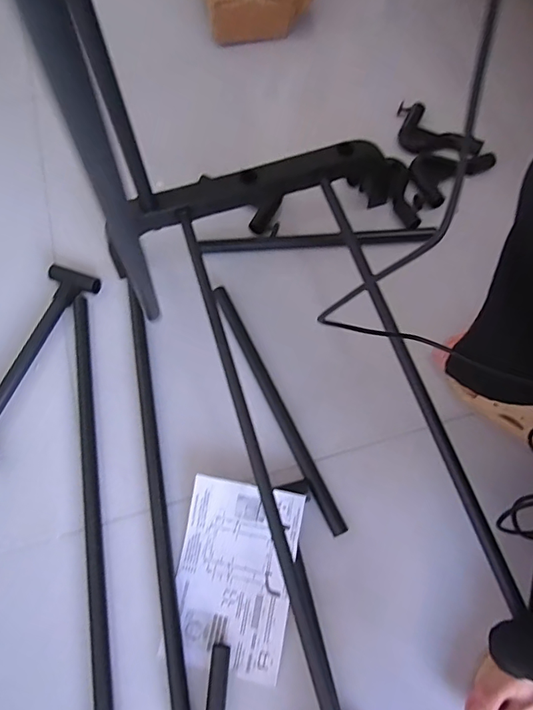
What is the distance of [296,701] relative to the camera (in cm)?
50.9

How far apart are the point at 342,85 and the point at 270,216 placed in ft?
1.479

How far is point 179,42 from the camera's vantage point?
85.8 centimetres

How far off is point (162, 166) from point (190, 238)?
1.604 feet

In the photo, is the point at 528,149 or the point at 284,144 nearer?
the point at 528,149

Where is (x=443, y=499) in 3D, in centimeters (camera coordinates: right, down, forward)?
(23.1, 18.8, 59.9)

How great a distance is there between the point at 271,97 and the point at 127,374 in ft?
2.225

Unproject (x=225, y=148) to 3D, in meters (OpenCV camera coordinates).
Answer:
(-0.092, -0.461, 1.015)

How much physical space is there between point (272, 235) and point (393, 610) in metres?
0.551

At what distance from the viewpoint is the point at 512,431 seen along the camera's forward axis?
58.6 centimetres

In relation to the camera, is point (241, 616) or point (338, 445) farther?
point (338, 445)

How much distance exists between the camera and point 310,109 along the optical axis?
0.986 meters

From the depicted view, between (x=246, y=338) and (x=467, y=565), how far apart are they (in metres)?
0.414

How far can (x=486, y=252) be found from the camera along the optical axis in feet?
2.566

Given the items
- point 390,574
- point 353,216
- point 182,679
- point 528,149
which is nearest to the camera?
point 182,679

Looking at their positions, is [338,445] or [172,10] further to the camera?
[172,10]

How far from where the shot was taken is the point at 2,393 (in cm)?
63.7

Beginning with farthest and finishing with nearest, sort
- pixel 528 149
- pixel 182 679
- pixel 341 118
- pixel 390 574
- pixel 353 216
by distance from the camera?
1. pixel 341 118
2. pixel 528 149
3. pixel 353 216
4. pixel 390 574
5. pixel 182 679

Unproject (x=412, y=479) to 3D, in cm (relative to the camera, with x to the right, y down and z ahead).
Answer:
(19.3, 16.4, 60.3)

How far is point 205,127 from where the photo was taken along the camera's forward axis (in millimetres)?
978

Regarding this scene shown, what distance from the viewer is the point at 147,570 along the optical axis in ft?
1.888

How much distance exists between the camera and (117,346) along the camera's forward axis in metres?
0.689

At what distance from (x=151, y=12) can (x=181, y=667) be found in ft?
3.323
